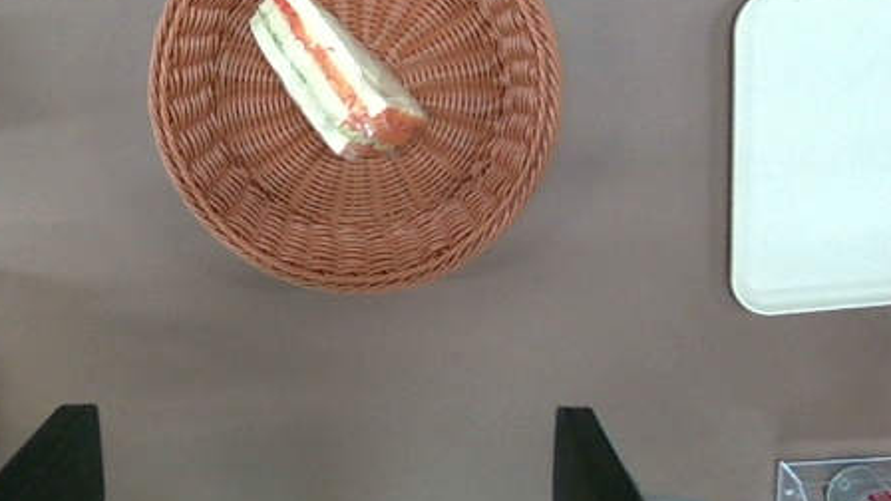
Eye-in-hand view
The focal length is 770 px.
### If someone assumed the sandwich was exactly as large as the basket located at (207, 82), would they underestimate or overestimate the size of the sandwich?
overestimate

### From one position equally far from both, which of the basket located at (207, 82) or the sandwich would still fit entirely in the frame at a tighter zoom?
the sandwich

